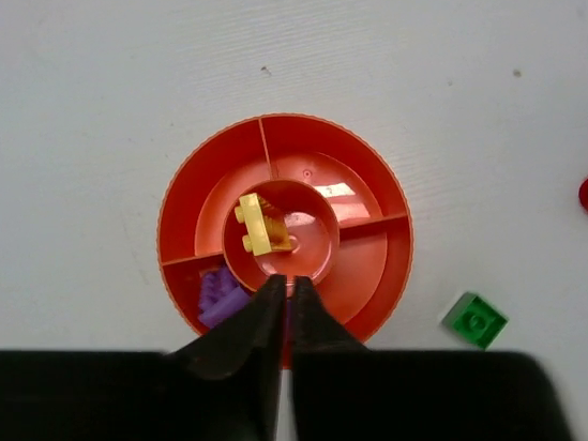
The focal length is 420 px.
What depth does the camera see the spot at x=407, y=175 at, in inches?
Approx. 13.3 in.
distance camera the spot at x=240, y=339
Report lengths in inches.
Approx. 3.4 in.
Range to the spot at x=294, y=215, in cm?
Approx. 25.1 cm.
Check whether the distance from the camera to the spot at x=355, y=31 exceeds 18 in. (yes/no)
No.
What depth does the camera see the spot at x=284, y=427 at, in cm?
Approx. 5.3 cm.
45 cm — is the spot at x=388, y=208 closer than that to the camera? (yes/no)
Yes.
